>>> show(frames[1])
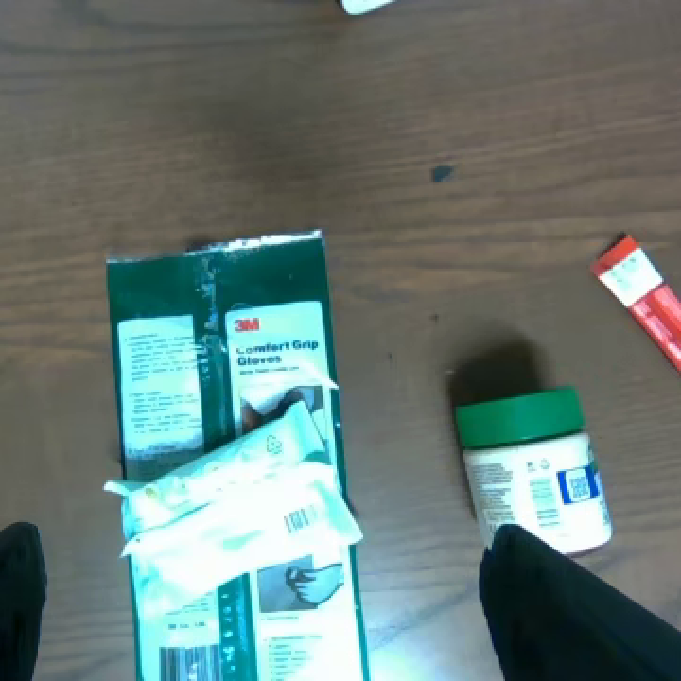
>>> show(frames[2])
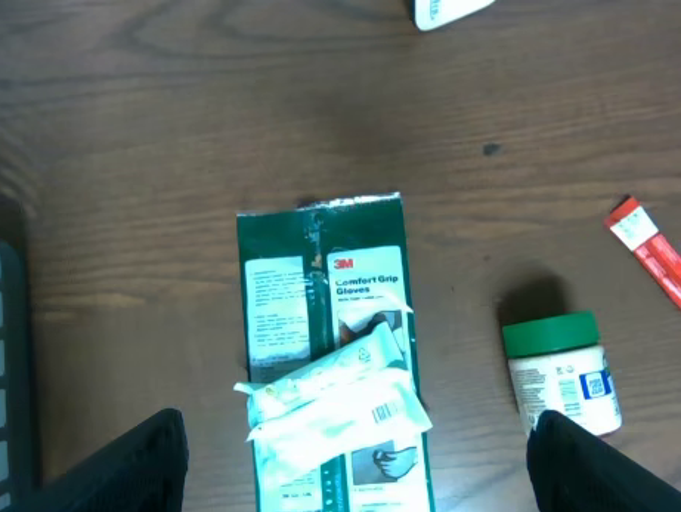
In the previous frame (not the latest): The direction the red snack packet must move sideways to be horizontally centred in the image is left.
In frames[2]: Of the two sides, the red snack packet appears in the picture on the right.
